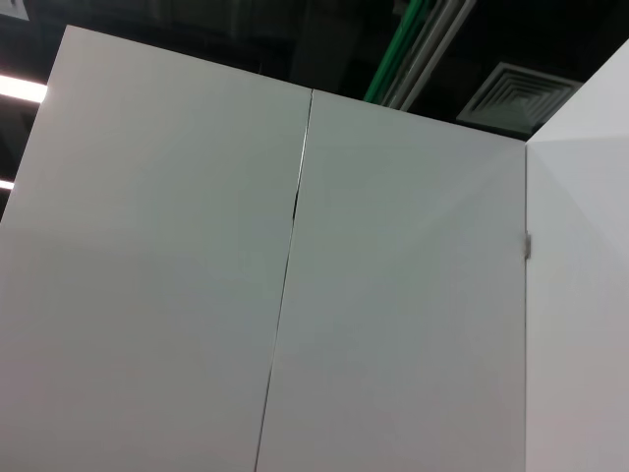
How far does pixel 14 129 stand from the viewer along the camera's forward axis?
148.71 inches

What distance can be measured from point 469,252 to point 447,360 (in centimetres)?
18.3

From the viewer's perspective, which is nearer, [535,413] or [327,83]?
[535,413]

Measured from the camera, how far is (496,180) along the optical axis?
1.025 metres

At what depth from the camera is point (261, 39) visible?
2.938 meters

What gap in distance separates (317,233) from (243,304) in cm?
16.0

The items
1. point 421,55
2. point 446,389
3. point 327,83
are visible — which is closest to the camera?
point 446,389

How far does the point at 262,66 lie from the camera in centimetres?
311.4

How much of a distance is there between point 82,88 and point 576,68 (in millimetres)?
2606

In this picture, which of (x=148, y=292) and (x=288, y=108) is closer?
(x=148, y=292)

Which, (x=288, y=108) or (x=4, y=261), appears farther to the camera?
(x=288, y=108)

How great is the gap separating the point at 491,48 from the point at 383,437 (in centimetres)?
240.5

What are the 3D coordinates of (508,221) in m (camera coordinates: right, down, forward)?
(0.315, -0.028, 1.003)

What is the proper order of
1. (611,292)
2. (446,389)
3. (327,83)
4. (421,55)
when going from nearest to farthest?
(611,292) → (446,389) → (421,55) → (327,83)

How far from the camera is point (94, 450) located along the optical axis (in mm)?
739

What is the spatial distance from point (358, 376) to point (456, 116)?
269.7 cm

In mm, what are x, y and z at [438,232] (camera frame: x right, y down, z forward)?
(191, -10, 963)

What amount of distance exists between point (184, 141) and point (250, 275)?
0.230 meters

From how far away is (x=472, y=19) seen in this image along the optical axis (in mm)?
2656

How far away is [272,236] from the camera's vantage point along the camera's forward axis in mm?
889

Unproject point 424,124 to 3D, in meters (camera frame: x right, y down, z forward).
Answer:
(0.177, -0.196, 1.023)

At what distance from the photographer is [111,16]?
288.7 cm

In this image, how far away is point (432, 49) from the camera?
2.579 m
